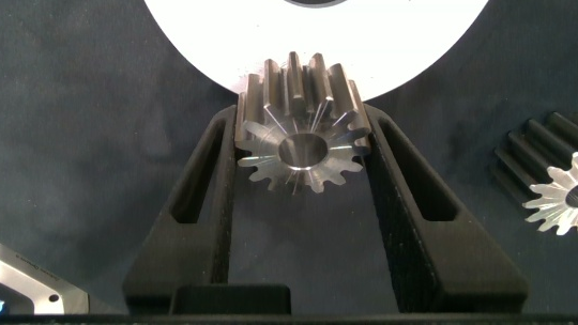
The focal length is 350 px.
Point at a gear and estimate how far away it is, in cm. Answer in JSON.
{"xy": [302, 127], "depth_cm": 10.2}
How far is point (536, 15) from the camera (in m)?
0.137
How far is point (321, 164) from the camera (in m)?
0.110
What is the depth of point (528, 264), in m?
0.211
